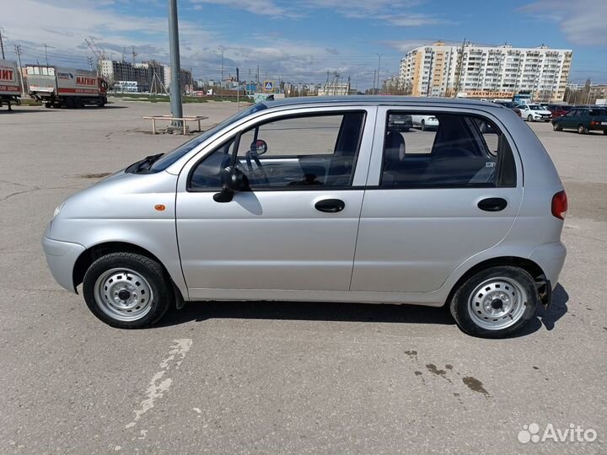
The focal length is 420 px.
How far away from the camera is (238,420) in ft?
8.35

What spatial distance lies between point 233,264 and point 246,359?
28.4 inches

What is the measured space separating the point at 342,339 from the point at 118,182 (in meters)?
2.17

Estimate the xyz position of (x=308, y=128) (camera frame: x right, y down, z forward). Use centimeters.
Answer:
(4, -83, 352)

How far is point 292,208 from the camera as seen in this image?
10.2 feet

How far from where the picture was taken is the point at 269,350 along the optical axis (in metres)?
3.25

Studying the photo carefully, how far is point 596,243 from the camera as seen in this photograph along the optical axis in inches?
235

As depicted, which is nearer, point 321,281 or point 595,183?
point 321,281

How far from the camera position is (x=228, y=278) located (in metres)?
3.35

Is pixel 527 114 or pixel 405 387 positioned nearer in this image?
pixel 405 387

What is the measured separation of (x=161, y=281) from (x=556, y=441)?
288cm

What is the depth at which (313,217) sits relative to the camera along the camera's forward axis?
3.13 m

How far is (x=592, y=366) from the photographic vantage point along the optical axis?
3111 mm

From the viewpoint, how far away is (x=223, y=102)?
67438mm

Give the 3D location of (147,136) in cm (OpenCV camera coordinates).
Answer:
(-681, -397, 1848)

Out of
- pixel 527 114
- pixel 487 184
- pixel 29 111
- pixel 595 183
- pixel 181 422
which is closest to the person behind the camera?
pixel 181 422

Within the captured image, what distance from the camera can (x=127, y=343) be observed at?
3.32 meters

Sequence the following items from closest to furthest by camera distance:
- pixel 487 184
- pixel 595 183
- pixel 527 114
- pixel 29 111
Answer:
pixel 487 184, pixel 595 183, pixel 29 111, pixel 527 114

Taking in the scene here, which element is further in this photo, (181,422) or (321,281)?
(321,281)

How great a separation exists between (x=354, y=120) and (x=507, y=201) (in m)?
1.29

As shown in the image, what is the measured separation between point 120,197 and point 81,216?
36 centimetres

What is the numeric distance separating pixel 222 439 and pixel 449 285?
2016 mm

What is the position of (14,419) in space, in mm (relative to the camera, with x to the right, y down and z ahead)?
(-1711, 1136, 2500)
